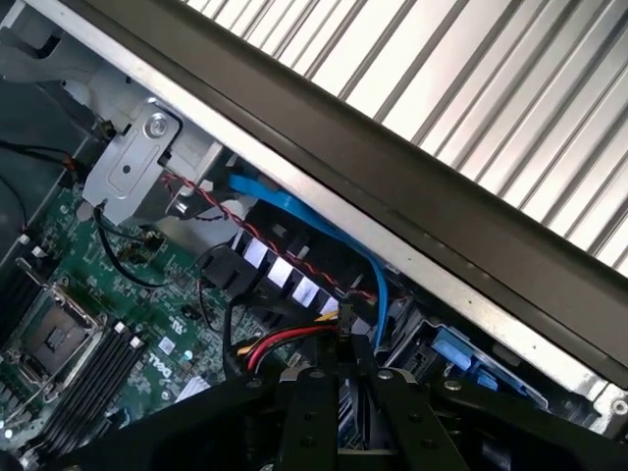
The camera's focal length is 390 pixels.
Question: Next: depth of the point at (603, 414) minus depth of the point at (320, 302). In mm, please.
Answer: -99 mm

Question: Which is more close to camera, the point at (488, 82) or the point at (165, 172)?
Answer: the point at (165, 172)

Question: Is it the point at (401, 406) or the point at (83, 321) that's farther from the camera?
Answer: the point at (83, 321)

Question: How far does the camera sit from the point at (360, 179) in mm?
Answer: 164 mm

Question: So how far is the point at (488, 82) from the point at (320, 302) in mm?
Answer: 242 mm

